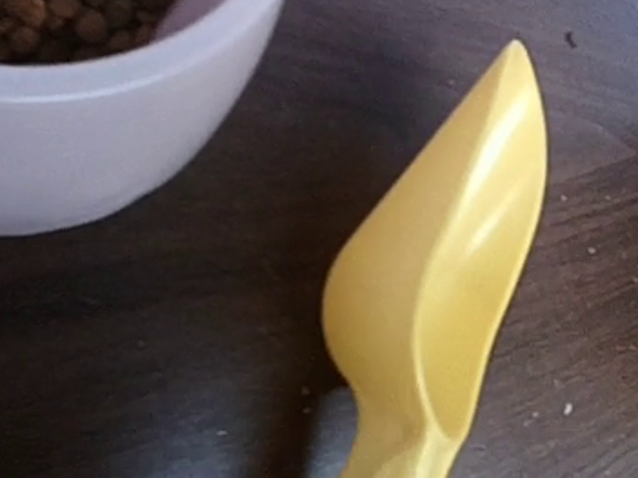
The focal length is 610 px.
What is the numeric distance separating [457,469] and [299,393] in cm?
7.2

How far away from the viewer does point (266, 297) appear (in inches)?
6.89

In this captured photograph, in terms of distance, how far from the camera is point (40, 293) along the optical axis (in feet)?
0.462

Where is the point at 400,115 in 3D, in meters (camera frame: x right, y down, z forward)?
(0.030, -0.045, 0.218)

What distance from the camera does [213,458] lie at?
0.157 m

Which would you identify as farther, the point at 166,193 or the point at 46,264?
the point at 166,193

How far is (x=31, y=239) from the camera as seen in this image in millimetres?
142

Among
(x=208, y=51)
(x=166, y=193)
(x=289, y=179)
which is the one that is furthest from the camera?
(x=289, y=179)

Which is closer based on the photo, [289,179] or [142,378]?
[142,378]

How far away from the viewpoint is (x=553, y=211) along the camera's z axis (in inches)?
10.16

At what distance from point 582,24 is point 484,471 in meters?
0.247

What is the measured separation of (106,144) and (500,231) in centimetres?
9.9

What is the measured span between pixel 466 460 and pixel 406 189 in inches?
4.33

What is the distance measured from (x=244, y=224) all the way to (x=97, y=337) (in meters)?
0.054

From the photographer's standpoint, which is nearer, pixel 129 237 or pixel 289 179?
pixel 129 237

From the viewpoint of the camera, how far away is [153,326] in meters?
0.156

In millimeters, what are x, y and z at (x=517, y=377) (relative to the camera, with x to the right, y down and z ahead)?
(78, 53, 227)

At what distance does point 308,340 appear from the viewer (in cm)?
18.0

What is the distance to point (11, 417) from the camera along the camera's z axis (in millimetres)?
131

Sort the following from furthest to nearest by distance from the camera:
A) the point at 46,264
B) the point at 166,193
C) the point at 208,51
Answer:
the point at 166,193
the point at 46,264
the point at 208,51

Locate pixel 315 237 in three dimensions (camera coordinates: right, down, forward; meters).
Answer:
(-0.001, -0.001, 0.188)

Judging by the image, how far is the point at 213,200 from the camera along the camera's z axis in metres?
0.171

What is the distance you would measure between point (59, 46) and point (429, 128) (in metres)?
0.135
